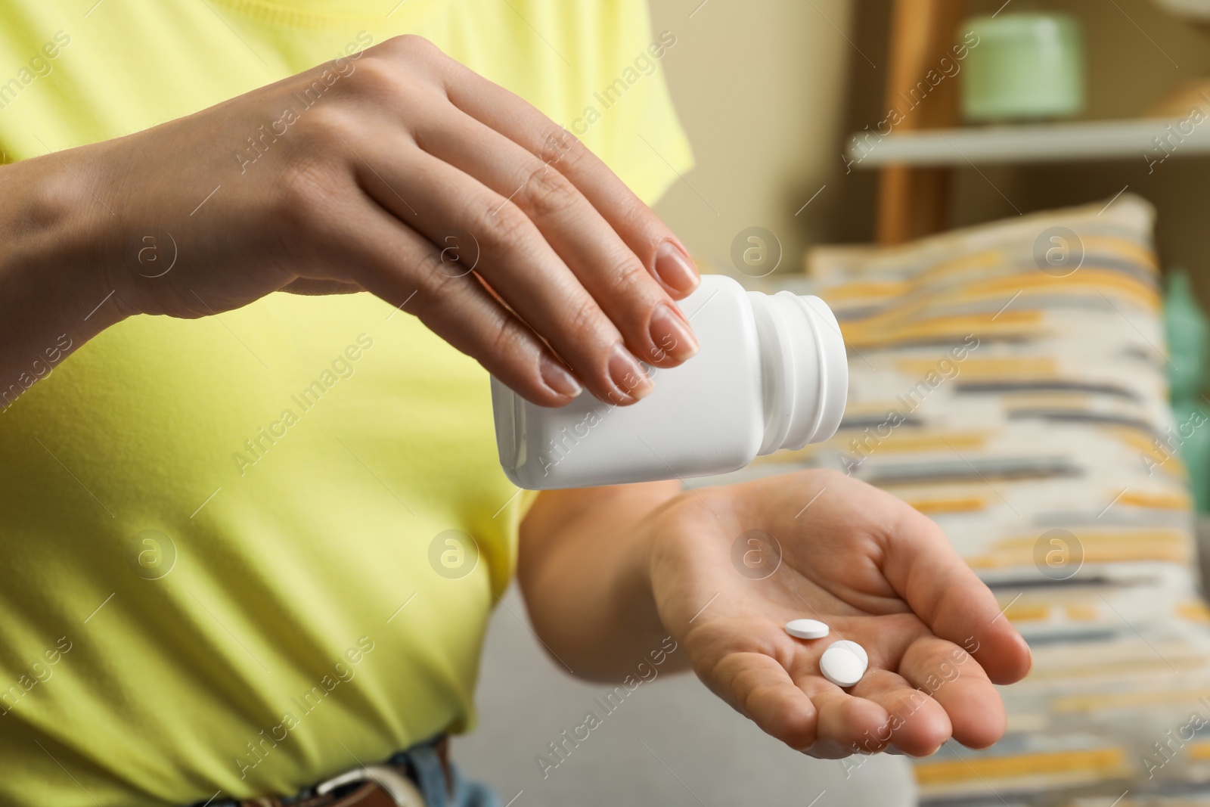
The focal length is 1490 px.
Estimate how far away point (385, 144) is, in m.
0.322
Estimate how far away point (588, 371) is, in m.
0.335
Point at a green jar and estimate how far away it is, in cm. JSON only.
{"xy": [1022, 68], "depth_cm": 98.5}
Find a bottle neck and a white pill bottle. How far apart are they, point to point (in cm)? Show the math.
Bottle neck: at (798, 369), depth ≈ 38.7 cm
White pill bottle: at (693, 401), depth ≈ 38.5 cm
Difference across the image ≈ 2.9 cm
Depth difference = 38.7 − 38.5 = 0.2 cm
Total distance = √(difference across the image² + depth difference²) = √(2.9² + 0.2²) = 2.9 cm
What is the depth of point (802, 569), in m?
0.428
